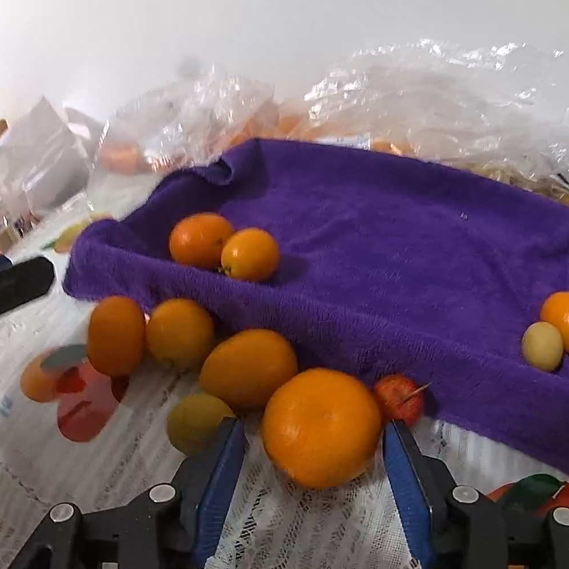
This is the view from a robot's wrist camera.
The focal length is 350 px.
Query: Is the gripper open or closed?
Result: The gripper is open.
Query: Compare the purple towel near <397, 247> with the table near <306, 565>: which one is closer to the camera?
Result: table
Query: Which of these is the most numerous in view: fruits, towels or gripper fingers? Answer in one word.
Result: Fruits
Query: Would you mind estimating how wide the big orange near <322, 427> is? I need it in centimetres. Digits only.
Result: 4.0
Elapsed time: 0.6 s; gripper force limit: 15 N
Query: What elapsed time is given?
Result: 0.6 s
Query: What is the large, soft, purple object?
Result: A towel
